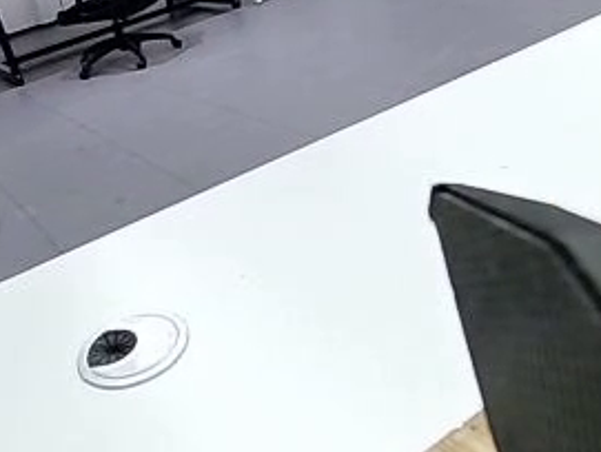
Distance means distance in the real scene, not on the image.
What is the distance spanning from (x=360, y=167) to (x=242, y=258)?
0.13 metres

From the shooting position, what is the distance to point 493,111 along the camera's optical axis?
21.40 inches

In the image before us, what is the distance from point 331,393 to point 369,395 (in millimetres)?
16

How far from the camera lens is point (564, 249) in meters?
0.07

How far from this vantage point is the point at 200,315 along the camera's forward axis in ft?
1.21

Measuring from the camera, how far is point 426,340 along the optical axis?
0.34 metres

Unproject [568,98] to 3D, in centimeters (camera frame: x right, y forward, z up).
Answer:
(19.5, 55.1, 9.7)

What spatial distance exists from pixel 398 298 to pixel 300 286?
2.04 inches

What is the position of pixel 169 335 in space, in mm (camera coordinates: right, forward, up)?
(-69, 356, -59)

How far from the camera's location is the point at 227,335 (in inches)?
13.93

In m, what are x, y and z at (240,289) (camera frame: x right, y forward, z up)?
(-0.034, 0.388, -0.036)

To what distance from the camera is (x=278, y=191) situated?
482 millimetres

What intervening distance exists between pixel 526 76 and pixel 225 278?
1.106 ft

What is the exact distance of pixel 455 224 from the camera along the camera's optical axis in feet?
0.32

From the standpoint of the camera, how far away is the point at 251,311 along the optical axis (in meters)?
0.37

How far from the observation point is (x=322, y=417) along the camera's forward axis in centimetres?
30.3

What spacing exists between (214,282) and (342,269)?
0.243 feet

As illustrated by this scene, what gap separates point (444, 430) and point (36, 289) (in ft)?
0.82
